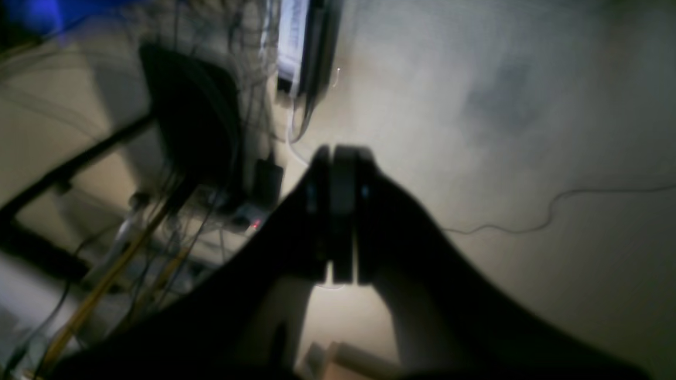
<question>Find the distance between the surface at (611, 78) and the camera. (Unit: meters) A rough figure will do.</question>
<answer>Depth: 0.23 meters.</answer>
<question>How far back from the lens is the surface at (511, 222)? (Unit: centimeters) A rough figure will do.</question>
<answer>It's 33 centimeters away.</answer>
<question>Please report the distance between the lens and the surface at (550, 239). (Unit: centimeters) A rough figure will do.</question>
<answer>Roughly 33 centimeters.</answer>
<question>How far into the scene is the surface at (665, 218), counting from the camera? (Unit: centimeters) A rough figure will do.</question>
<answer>It's 28 centimeters away.</answer>
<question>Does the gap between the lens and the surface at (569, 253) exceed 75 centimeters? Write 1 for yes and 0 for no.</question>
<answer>0</answer>
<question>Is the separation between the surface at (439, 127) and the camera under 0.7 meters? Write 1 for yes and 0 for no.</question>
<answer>1</answer>
